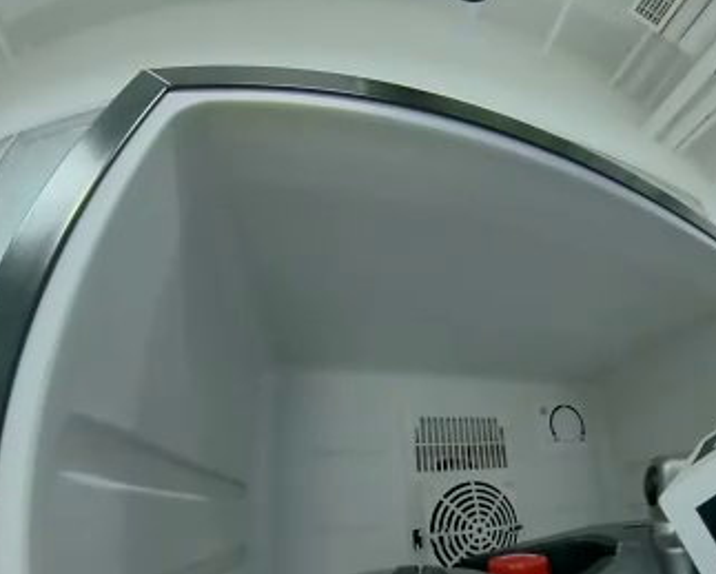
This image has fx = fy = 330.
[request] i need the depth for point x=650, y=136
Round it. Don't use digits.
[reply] fifty-seven inches
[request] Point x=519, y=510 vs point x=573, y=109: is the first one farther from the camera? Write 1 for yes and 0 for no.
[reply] 0
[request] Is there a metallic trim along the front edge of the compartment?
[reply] Yes, there is.
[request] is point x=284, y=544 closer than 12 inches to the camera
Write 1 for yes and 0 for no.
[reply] 1
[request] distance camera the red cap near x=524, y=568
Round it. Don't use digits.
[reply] four inches
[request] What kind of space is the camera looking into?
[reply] It is looking into a mostly empty, white-lined compartment that looks like the inside of a refrigerator or freezer.
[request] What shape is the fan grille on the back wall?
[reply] Round
